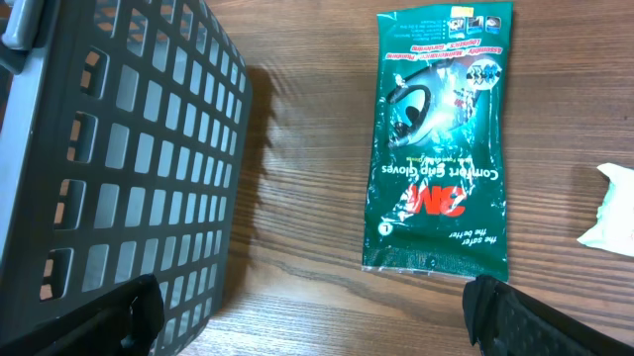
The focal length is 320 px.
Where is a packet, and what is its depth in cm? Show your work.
Pixel: (437, 196)
Edges: (373, 139), (500, 141)
Span in the image = √((500 − 373)² + (141 − 139)²) = 127 px
True span ≈ 12.6 cm
Distance from the camera = focal length × true span ÷ span in the image = 320 × 12.6 ÷ 127 = 31.7 cm
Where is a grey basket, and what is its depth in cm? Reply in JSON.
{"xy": [131, 93], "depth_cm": 19.8}
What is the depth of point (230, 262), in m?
0.397
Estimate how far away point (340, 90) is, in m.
0.388
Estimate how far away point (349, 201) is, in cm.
37.0
